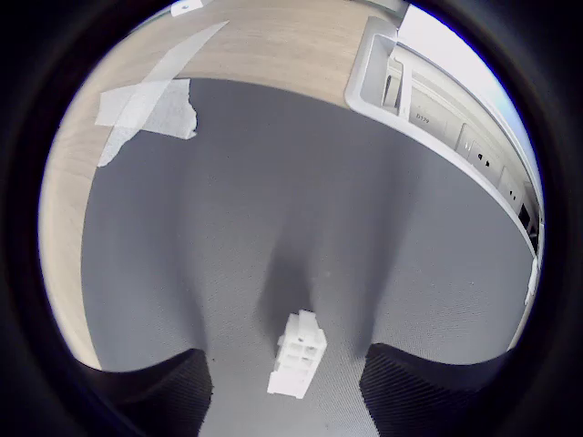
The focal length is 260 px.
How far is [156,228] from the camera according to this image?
0.288ft

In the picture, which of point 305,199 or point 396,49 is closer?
point 305,199

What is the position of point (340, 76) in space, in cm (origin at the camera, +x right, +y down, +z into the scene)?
(2.0, -6.6, 9.3)

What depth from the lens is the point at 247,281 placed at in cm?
8.7

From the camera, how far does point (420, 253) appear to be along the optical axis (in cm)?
8.9

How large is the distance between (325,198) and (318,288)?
0.031 meters

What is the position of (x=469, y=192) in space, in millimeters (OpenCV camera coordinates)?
(84, -16, 90)

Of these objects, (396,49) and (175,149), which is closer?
(175,149)

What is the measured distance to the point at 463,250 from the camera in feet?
0.292

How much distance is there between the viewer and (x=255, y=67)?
0.301 feet

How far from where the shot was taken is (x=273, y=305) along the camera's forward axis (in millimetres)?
87

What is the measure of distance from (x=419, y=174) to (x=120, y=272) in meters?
0.137

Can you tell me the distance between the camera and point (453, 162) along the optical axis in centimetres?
9.1

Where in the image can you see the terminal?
(299, 354)

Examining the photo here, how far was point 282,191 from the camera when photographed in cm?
8.9

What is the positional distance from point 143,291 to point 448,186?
13.9 cm

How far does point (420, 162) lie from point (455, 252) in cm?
4.2

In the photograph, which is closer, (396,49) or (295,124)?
(295,124)
